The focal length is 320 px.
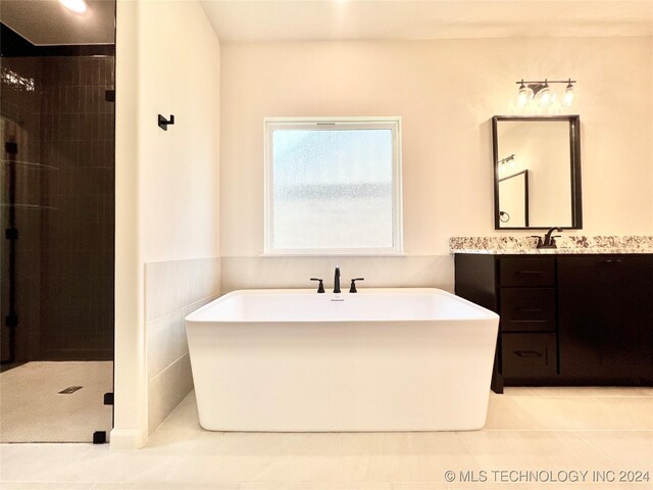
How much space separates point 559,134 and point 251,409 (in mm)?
2914

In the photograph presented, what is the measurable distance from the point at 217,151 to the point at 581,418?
2.88 m

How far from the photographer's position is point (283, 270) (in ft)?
8.38

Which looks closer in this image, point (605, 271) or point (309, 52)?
point (605, 271)

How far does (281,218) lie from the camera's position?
264 cm

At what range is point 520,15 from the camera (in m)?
2.30

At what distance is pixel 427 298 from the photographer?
2.30 m

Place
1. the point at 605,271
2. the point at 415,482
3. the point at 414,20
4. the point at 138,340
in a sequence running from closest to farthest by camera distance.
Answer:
the point at 415,482 → the point at 138,340 → the point at 605,271 → the point at 414,20

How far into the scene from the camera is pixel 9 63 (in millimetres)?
2332

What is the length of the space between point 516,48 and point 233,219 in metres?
2.64

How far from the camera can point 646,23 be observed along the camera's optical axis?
2387mm

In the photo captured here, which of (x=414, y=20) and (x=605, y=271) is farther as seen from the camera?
(x=414, y=20)

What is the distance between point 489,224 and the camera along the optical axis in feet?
8.30

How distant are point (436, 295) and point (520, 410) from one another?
0.81 m

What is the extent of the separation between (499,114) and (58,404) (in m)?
3.55

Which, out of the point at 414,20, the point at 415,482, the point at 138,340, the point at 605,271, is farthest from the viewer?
the point at 414,20

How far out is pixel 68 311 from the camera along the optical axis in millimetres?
2451

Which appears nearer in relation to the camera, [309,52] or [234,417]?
[234,417]

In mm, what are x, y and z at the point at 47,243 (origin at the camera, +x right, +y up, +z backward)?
(-2094, 11, -2393)

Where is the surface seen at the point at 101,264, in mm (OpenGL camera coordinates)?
(-1742, -154, -2469)

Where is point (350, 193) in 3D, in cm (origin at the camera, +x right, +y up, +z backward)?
(20, 43, -264)

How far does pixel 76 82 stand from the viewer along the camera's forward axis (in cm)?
243

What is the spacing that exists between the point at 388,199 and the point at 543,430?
176 centimetres
